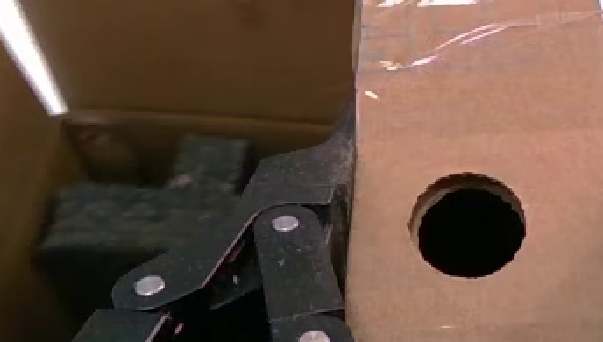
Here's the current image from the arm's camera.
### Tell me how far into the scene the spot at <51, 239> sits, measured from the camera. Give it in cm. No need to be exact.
48 centimetres

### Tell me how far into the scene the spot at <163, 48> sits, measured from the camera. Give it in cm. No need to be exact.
45 centimetres

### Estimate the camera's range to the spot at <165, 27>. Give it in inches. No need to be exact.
17 inches

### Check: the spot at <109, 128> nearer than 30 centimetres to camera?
no

